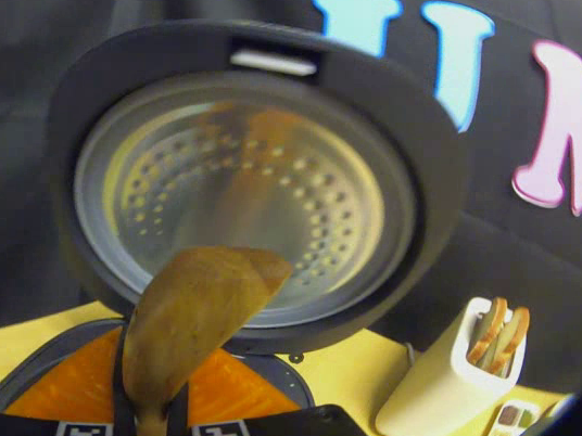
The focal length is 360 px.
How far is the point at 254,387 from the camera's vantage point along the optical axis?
0.097m

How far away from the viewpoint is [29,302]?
0.891 metres

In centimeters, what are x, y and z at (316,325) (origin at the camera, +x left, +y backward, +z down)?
(-2.6, -26.1, 9.3)

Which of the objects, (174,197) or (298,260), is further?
(298,260)

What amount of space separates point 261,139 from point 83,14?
32.69 inches

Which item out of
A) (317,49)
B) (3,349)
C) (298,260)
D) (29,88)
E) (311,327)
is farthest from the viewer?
(29,88)

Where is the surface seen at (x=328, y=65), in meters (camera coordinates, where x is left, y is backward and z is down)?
(-0.020, -0.129, -0.066)

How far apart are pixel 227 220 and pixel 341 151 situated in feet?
0.274

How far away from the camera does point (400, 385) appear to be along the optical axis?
1.699ft

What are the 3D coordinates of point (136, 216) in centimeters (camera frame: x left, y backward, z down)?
(9.9, -20.9, 0.0)

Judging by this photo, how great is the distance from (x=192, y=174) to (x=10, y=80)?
760 millimetres

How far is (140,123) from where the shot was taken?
0.525 feet

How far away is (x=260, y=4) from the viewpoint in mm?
603

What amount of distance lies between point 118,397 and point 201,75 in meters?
0.142

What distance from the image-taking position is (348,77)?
13.2 cm

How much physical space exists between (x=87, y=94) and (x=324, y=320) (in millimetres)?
235

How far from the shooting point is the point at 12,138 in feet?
2.017

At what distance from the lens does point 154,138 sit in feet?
0.557

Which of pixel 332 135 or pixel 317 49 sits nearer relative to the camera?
pixel 317 49

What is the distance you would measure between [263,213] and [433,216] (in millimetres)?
99

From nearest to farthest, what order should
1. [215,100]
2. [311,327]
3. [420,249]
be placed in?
1. [215,100]
2. [420,249]
3. [311,327]

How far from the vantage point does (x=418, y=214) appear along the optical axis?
7.19 inches
